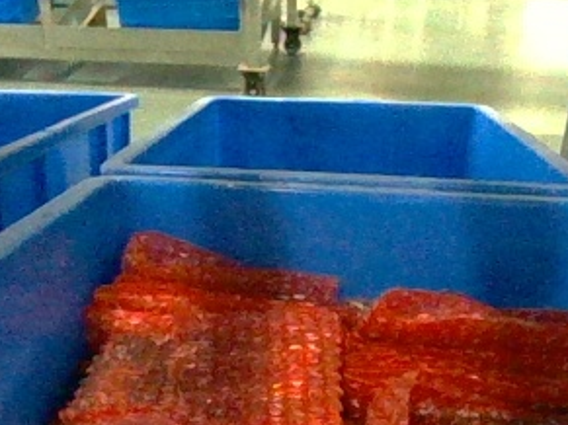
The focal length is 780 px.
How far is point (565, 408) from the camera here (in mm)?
423

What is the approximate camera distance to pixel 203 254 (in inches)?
19.95

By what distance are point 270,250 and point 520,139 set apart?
331mm

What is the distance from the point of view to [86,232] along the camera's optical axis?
47.8cm

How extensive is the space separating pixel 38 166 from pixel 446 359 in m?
0.422

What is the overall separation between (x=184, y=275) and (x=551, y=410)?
23.1 cm

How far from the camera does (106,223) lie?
0.514 meters

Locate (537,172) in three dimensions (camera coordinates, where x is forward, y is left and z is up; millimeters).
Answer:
(679, -213, 32)

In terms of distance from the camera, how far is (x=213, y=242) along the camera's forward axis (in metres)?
0.547

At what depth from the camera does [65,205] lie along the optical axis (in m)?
0.464

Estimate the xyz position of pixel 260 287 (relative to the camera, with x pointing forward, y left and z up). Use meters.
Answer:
(0.498, 0.015, -0.048)

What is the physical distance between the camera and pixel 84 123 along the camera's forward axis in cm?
81.8

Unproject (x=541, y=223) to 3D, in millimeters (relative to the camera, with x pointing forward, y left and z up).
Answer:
(533, -172, -8)

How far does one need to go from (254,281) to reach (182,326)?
0.216 feet

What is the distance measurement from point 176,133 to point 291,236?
10.66 inches

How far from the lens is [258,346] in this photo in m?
0.431

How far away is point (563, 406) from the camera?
42.3 cm

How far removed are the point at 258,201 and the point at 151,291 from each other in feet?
0.341
